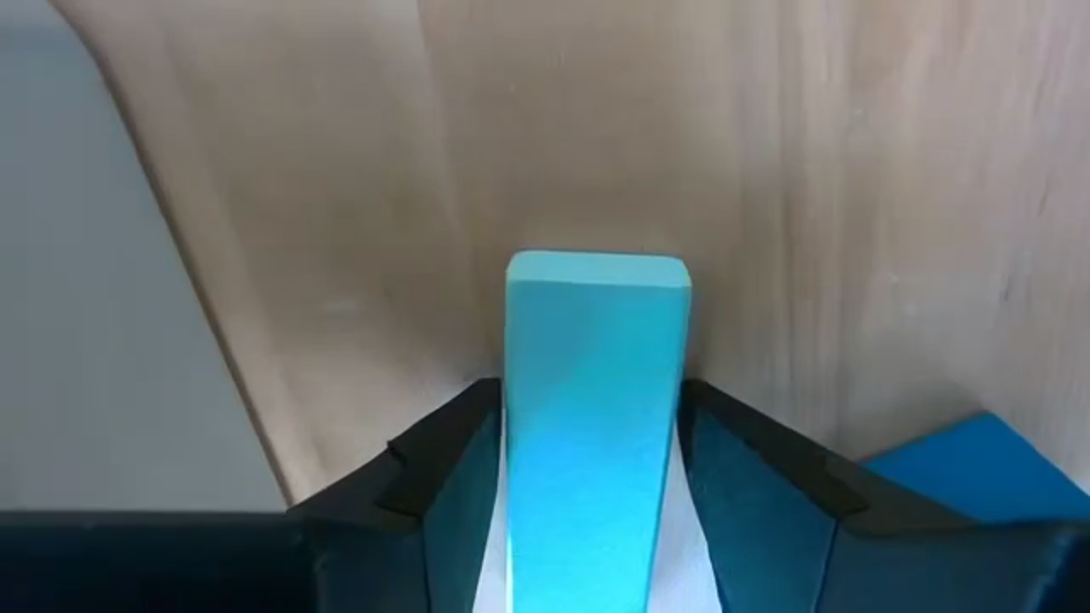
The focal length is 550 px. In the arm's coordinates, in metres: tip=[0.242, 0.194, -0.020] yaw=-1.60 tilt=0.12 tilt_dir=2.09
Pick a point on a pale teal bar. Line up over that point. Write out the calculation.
Pale teal bar: at (595, 424)
Spot straight below the gripper: (600, 408)
Error right in the picture: about 0.000 m
Error up in the picture: about 0.005 m, after correcting for the viewing angle (in raw pixels, the point is below the landing spot)
Picture right, in the arm's axes = (cos(yaw), sin(yaw)) = (cos(-1.60), sin(-1.60)) = (-0.029, -1.000)
Picture up, in the arm's axes = (-sin(yaw), cos(yaw)) = (1.000, -0.029)
Move = error right * picture right + error up * picture up = 0.000 * (-0.029, -1.000) + 0.005 * (1.000, -0.029) = (0.005, 0.000) m
Goal = tip + move = (0.242, 0.194) + (0.005, 0.000) = (0.247, 0.194) m
Distance to move = sqrt(0.005^2 + 0.000^2) = 0.005 m
Lined up before the move (within 0.02 m)? 0.005 < 0.02, so yes
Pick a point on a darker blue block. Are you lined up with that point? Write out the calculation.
Darker blue block: at (954, 474)
Spot straight below the gripper: (600, 408)
Error right in the picture: about 0.064 m
Error up in the picture: about -0.005 m
Picture right, in the arm's axes = (cos(yaw), sin(yaw)) = (cos(-1.60), sin(-1.60)) = (-0.029, -1.000)
Picture up, in the arm's axes = (-sin(yaw), cos(yaw)) = (1.000, -0.029)
Move = error right * picture right + error up * picture up = 0.064 * (-0.029, -1.000) + (-0.005) * (1.000, -0.029) = (-0.007, -0.064) m
Goal = tip + move = (0.242, 0.194) + (-0.007, -0.064) = (0.235, 0.130) m
Distance to move = sqrt((-0.007)^2 + (-0.064)^2) = 0.064 m
Lined up (within 0.02 m)? 0.064 >= 0.02, so no
